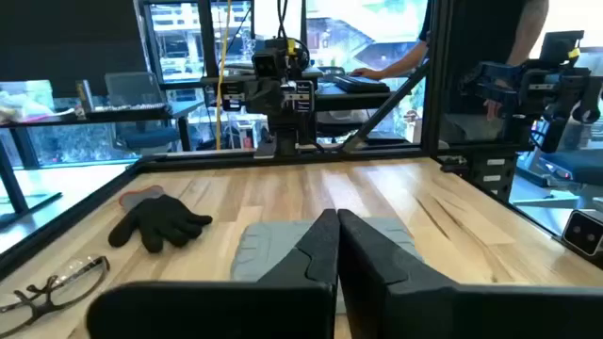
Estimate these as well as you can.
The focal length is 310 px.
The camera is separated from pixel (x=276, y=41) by 60.8 cm.
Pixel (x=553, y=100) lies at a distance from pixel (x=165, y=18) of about 325.8 cm.
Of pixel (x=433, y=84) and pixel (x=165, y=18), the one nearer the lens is pixel (x=433, y=84).
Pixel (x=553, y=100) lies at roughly 69.6 cm from the camera.
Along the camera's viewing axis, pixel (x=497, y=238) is 40.8 cm out.
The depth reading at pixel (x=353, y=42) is 296.9 cm.
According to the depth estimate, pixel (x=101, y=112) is 188.1 cm from the camera.
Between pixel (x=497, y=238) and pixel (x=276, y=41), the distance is 51.3 cm.
